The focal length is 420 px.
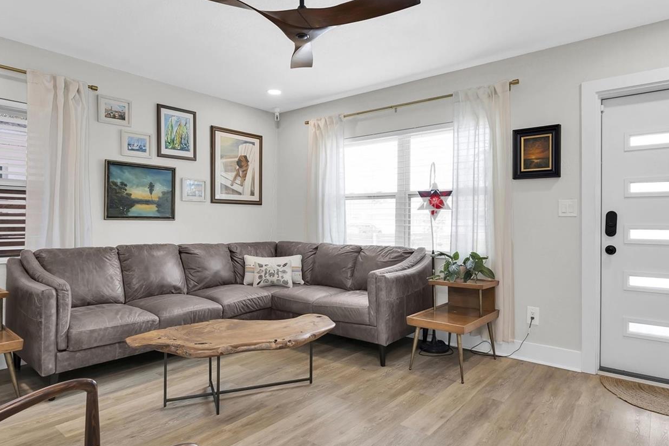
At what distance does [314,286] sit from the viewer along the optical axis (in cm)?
431

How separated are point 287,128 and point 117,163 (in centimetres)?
213

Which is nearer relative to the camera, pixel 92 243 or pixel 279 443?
pixel 279 443

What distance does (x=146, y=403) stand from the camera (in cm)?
259

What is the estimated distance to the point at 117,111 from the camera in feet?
12.7

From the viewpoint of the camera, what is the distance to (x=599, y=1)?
2.71 metres

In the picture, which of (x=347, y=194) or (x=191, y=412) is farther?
(x=347, y=194)

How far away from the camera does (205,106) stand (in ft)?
15.2

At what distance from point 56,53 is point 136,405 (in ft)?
9.58

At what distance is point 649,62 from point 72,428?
14.2 feet

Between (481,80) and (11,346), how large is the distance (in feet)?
13.2

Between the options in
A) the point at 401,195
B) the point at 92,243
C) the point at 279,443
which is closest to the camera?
the point at 279,443

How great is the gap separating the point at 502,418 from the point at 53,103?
4.02 m

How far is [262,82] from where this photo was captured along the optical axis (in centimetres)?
429

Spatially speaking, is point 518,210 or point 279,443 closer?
point 279,443

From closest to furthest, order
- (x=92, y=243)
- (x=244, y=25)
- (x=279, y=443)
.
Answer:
(x=279, y=443) < (x=244, y=25) < (x=92, y=243)

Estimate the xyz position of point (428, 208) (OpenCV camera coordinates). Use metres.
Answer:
(0.90, -0.14, 4.04)

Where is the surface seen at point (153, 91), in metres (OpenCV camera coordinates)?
(-1.78, -1.29, 4.16)

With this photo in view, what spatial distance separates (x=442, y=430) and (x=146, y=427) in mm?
1630

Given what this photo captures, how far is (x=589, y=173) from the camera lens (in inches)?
125

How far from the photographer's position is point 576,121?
326cm

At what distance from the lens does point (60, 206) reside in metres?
3.47

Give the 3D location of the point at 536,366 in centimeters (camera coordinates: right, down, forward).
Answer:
(160, 114, 330)
